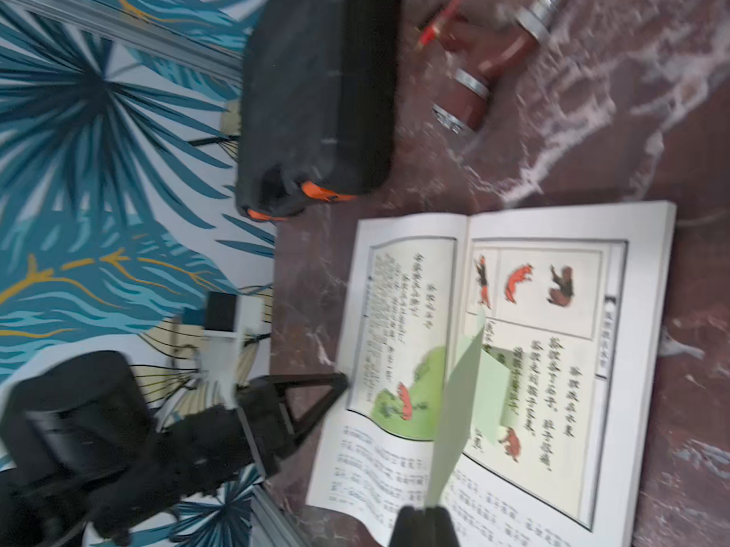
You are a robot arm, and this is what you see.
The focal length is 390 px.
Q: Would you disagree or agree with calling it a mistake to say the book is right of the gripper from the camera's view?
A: disagree
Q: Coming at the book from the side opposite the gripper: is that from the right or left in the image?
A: right
